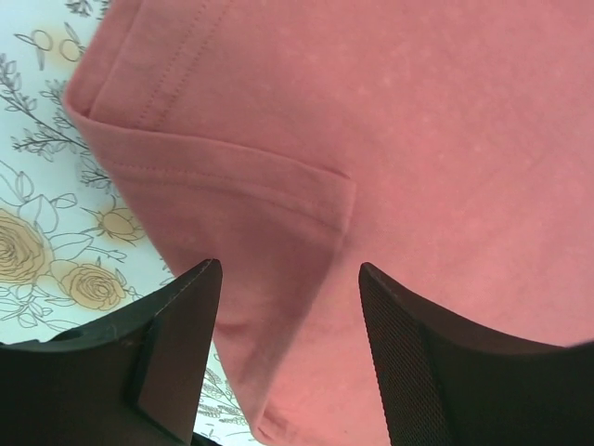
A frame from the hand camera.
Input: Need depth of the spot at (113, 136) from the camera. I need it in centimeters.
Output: 13.1 cm.
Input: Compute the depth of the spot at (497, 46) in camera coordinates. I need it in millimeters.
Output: Somewhere near 128 mm.
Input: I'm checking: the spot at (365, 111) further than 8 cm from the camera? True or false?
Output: true
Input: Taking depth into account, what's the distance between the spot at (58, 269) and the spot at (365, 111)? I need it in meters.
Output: 0.150 m
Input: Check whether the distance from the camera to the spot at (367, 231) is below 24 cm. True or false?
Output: true
